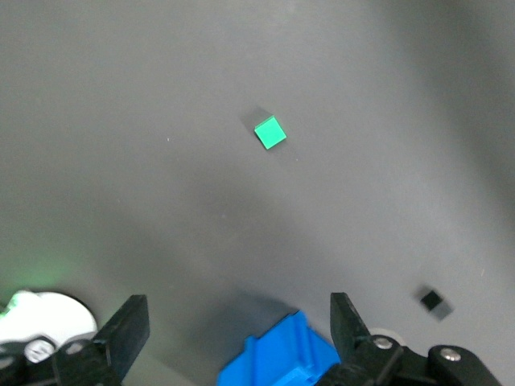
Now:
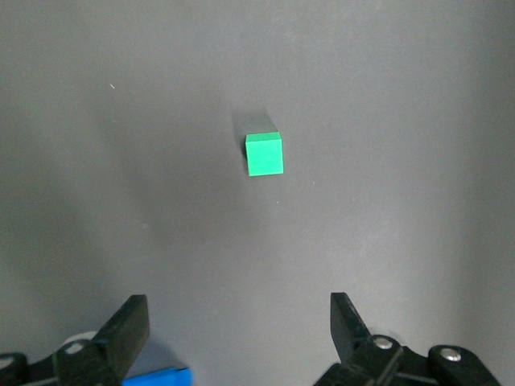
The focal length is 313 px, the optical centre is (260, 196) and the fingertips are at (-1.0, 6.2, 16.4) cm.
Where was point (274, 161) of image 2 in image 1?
[278, 132]
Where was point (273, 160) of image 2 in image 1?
[277, 132]
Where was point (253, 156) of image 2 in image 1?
[263, 136]
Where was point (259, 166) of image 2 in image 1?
[270, 140]
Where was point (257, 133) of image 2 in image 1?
[261, 122]
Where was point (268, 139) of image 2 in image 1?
[267, 121]
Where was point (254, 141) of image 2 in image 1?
[259, 126]
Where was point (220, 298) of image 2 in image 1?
[294, 246]
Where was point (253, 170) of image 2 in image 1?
[267, 145]
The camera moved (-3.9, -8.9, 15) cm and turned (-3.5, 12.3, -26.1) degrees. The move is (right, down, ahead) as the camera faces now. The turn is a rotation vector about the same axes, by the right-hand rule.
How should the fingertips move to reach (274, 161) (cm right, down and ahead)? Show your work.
In image 1: (278, 132)
Lens distortion: small
Corrected for the turn = (278, 132) rotated by (3.5, -12.3, 26.1) degrees = (244, 112)
Disparity in y = 112 - 161 = -49 px
Pixels from centre = 112 - 196 = -84 px
Depth = (focal length * move down - pixels from centre * move ahead) / disparity = (313 * (-8.9) - (-84) * 15) / (-49) = (-2785.7 - (-1260)) / (-49) = -1525.7 / (-49) = 31.1 cm
Right of the camera = (x - centre x) * depth / focal length = (274 - 260) * 31.1 / 313 = 1.4 cm
Down from the camera = (y - centre y) * depth / focal length = (161 - 196) * 31.1 / 313 = -3.5 cm
From the fingertips = (right, down, depth) - fingertips = (1.4, -3.5, 31.1) - (-1.0, 6.2, 16.4) = (2.4, -9.7, 14.7) cm
Would closing now pinch that exact spot? no
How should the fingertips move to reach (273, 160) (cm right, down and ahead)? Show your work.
In image 1: (277, 132)
Lens distortion: small
Corrected for the turn = (277, 132) rotated by (3.5, -12.3, 26.1) degrees = (243, 111)
Disparity in y = 111 - 160 = -49 px
Pixels from centre = 111 - 196 = -85 px
Depth = (focal length * move down - pixels from centre * move ahead) / disparity = (313 * (-8.9) - (-85) * 15) / (-49) = (-2785.7 - (-1275)) / (-49) = -1510.7 / (-49) = 30.8 cm
Right of the camera = (x - centre x) * depth / focal length = (273 - 260) * 30.8 / 313 = 1.3 cm
Down from the camera = (y - centre y) * depth / focal length = (160 - 196) * 30.8 / 313 = -3.5 cm
From the fingertips = (right, down, depth) - fingertips = (1.3, -3.5, 30.8) - (-1.0, 6.2, 16.4) = (2.3, -9.7, 14.4) cm
Would closing now pinch that exact spot? no
